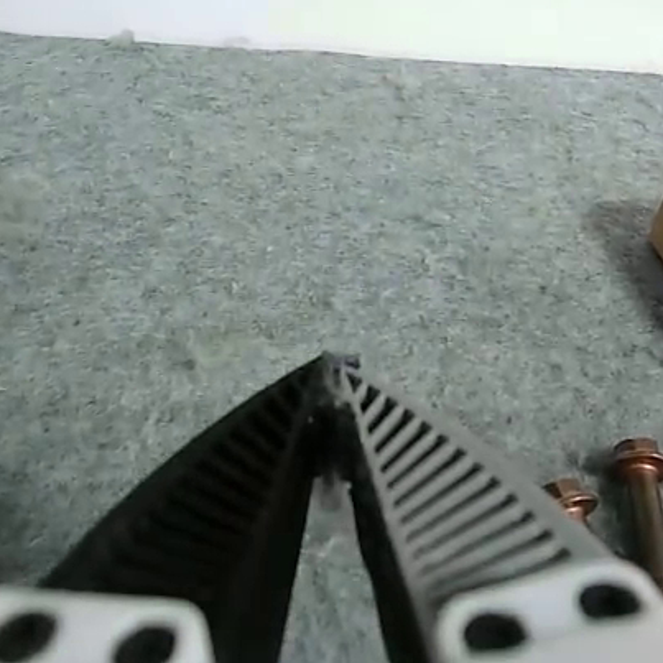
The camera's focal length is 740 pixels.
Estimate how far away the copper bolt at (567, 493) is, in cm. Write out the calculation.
True size ≈ 1.5 cm
Opposite edges: (552, 482), (591, 512)
Apparent size = √((591 - 552)² + (512 - 482)²) = 49 px
Distance from the camera = focal length · true size / apparent size = 740 · 1.5 / 49 = 22.7 cm
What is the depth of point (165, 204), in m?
0.323
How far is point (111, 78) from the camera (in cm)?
39.5
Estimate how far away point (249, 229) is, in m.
0.319
